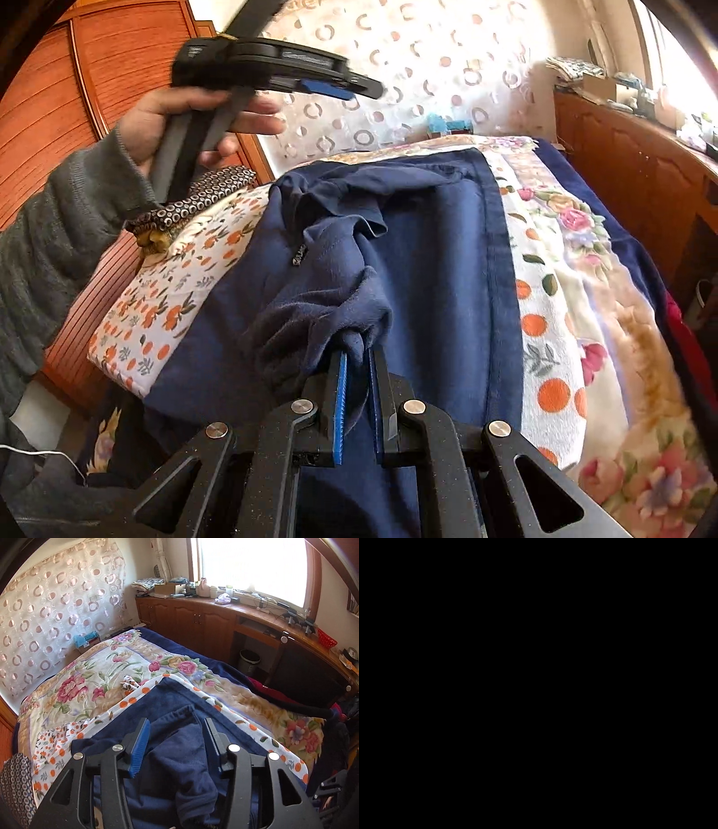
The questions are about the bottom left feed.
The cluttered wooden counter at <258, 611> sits 912mm from the camera.
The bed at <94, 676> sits 790mm from the camera.
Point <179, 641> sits 1552mm from the camera.
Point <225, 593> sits 1032mm from the camera.
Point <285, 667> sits 479mm from the camera.
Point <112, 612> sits 1485mm from the camera.
